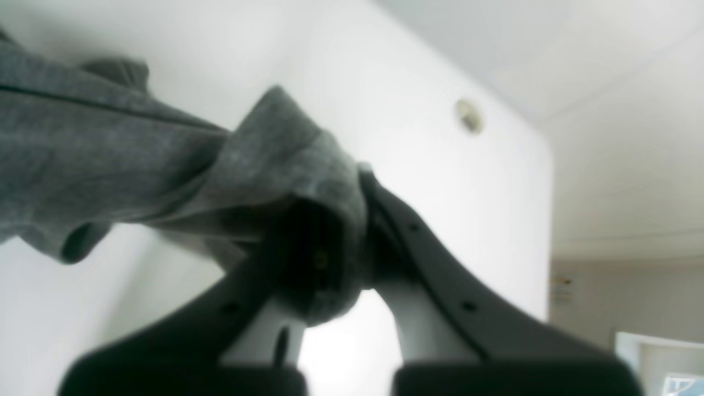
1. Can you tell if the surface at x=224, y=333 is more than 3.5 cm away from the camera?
Yes.
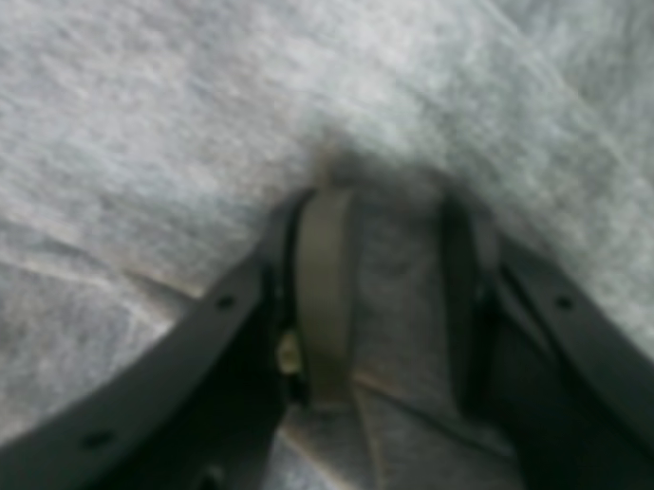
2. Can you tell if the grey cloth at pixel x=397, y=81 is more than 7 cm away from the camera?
Yes.
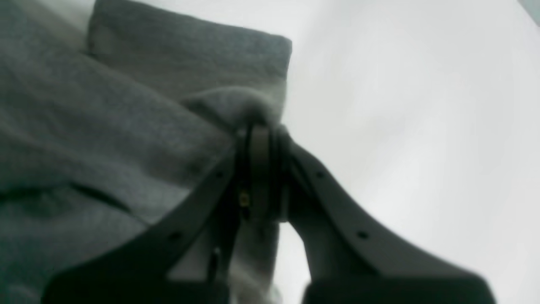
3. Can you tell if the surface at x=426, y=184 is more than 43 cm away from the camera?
No.
